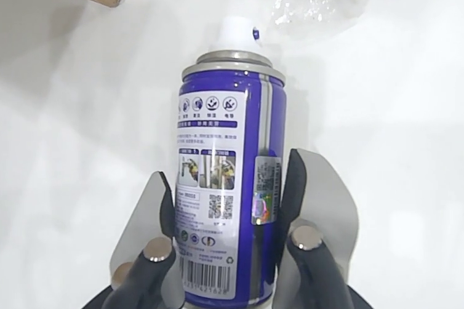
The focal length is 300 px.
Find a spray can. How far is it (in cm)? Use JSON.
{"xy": [231, 100], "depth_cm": 9.3}
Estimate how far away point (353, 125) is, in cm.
14.1
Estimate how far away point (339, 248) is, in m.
0.082
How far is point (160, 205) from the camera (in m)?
0.098
